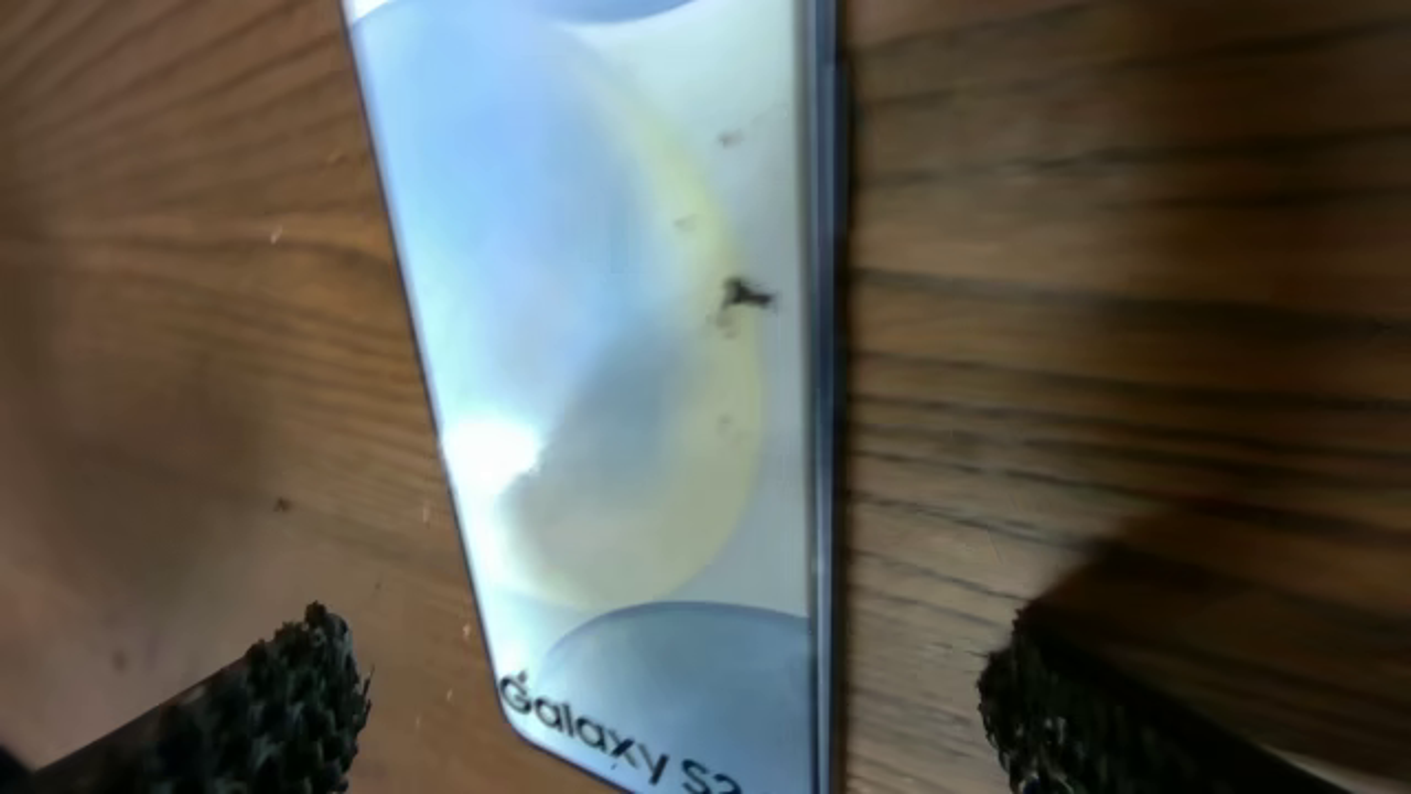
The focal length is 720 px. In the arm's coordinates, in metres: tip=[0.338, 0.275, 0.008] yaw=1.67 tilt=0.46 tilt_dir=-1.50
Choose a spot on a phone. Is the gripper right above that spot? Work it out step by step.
Phone: pixel (609, 131)
Where the gripper would land: (745, 585)
Offset right in the image: about -0.021 m
Offset up in the image: about 0.063 m
Image right, in the arm's axes = (cos(yaw), sin(yaw)) = (cos(1.67), sin(1.67)) = (-0.099, 0.995)
Image up, in the arm's axes = (-sin(yaw), cos(yaw)) = (-0.995, -0.099)
Move = offset right * image right + offset up * image up = -0.021 * (-0.099, 0.995) + 0.063 * (-0.995, -0.099) = (-0.061, -0.027) m
Target = tip + move = (0.338, 0.275) + (-0.061, -0.027) = (0.277, 0.248) m
Distance to move = sqrt((-0.061)^2 + (-0.027)^2) = 0.067 m
Lined up (within 0.02 m)? 0.067 >= 0.02, so no
